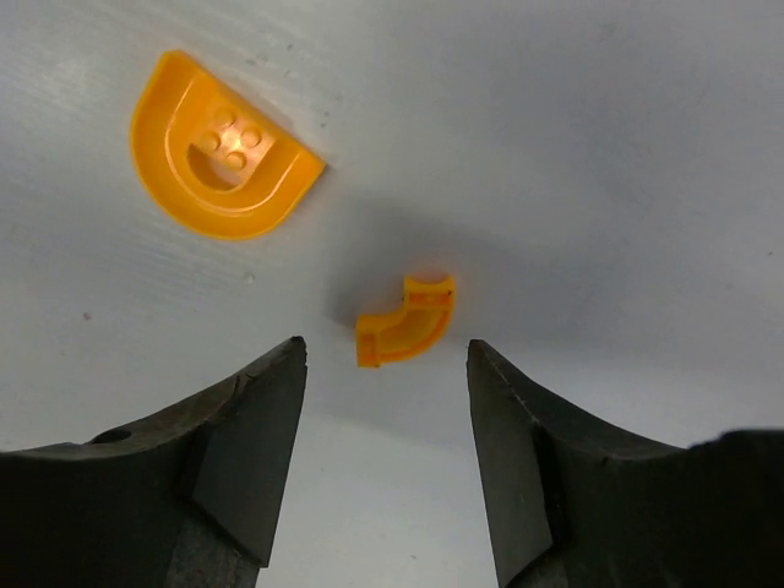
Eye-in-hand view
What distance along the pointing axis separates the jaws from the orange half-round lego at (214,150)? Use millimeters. 29 mm along the approach axis.
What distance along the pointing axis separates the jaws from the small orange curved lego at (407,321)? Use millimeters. 14 mm along the approach axis.
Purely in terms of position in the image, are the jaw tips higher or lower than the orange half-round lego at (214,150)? In the image, the jaw tips appear lower than the orange half-round lego at (214,150).
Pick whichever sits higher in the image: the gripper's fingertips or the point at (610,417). In the image, the gripper's fingertips appear higher than the point at (610,417).
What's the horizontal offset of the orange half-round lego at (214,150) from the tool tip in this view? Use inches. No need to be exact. 2 in left or so.
